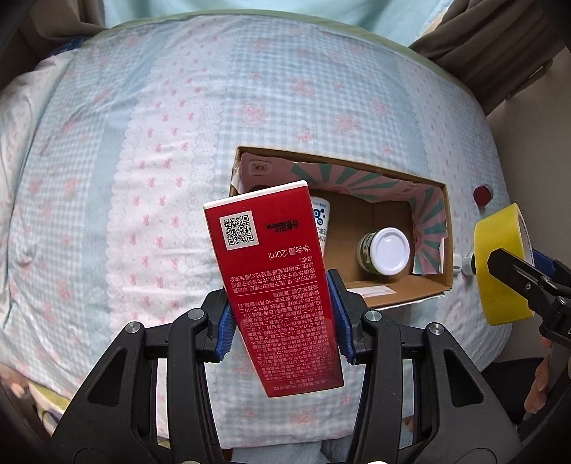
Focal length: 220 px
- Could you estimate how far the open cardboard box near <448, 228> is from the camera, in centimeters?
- Maybe 26.9 cm.
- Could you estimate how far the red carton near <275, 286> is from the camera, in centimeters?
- Maybe 8.1 cm.
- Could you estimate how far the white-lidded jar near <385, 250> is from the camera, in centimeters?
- Maybe 28.9 cm.
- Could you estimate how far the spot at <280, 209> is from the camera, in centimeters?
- Maybe 7.9 cm.
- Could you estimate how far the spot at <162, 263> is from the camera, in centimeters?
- Maybe 27.7 cm.
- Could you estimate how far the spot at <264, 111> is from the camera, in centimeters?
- Maybe 34.4 cm.
